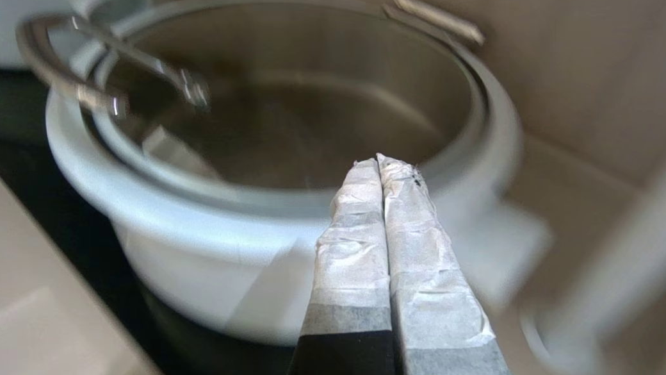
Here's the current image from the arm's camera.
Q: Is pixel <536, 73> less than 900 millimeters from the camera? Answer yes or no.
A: yes
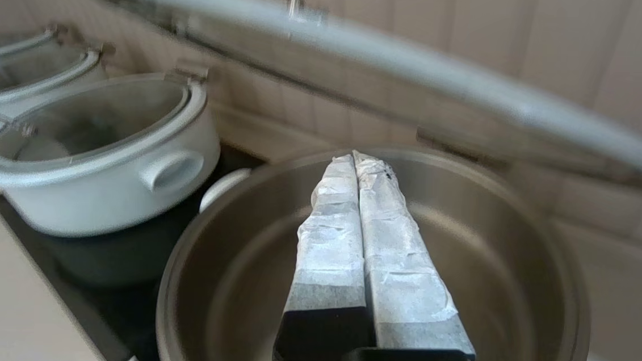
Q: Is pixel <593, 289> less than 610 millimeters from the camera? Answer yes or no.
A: yes
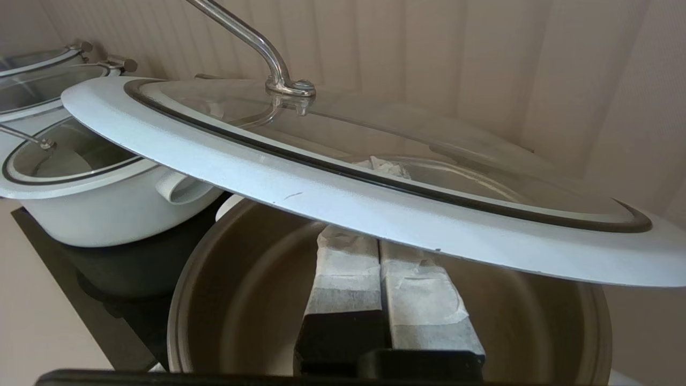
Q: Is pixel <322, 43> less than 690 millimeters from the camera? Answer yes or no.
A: yes
